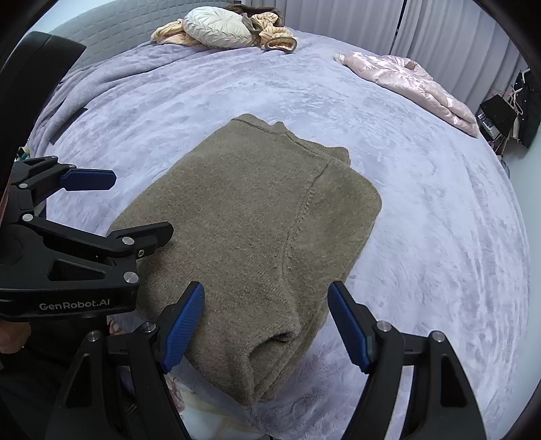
Q: Where along the depth axis is point (129,315), counting from the camera?
A) 16.4 cm
B) 67.7 cm
C) 33.3 cm
A: A
Q: Which is the more distant of point (210,301) and point (238,383)?
A) point (210,301)
B) point (238,383)
A: A
Q: camera to point (220,166) distance pls
A) 20.0 cm
B) 11.2 cm
A: A
Q: From the camera's viewpoint, is point (218,394) closer in than point (110,193)?
A) No
B) Yes
A: B
Q: distance from camera to point (189,72)?
A) 46.9 cm
B) 21.7 cm
A: A
Q: Distance from point (110,193) to point (129,315)?
A) 33.9 cm
B) 68.5 cm
C) 8.3 cm
D) 16.8 cm
A: D
